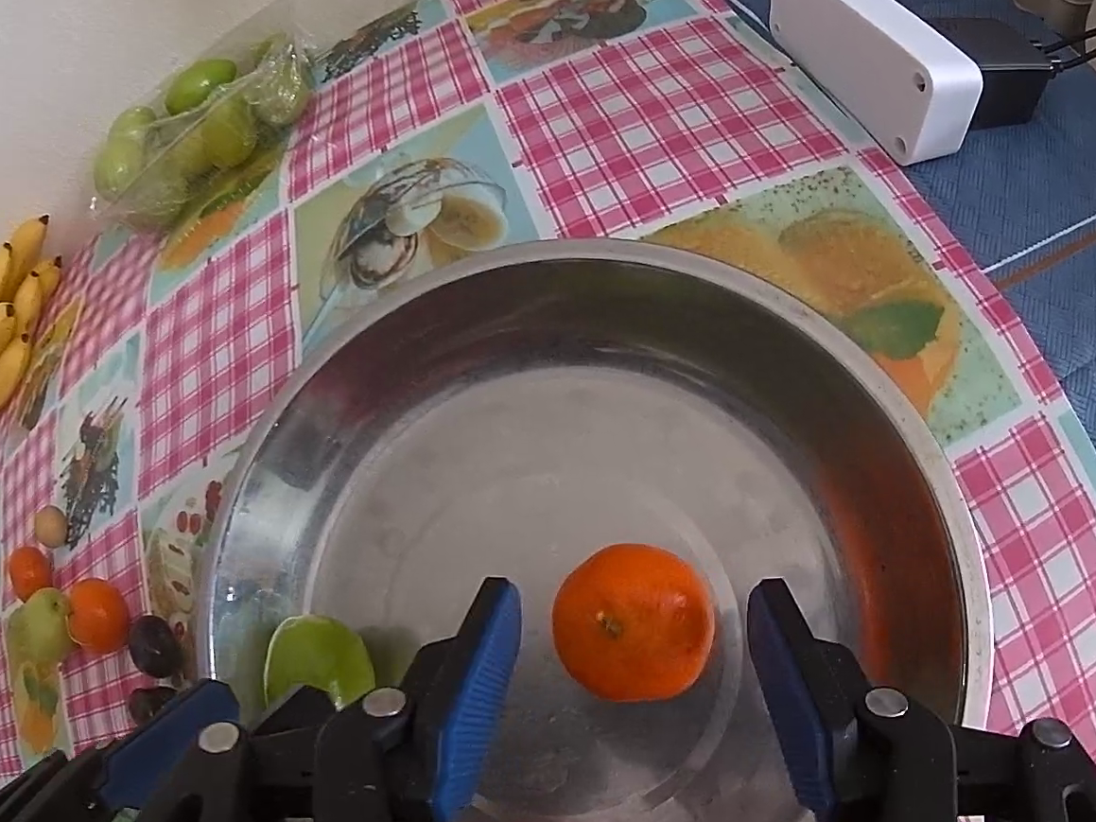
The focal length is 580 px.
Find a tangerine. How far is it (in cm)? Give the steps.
Pixel: (635, 622)
Edge pixels: (551, 622), (714, 622)
Apparent size = 714 - 551 = 163 px
Actual size ~ 3.9 cm
Distance from the camera = focal length * actual size / apparent size = 580 * 3.9 / 163 = 13.9 cm
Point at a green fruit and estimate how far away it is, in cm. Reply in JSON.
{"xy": [231, 135], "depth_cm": 26.5}
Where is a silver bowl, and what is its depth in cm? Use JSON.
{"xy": [525, 409], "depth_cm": 18.7}
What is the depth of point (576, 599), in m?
0.135
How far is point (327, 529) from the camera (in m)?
0.185
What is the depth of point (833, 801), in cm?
6.1
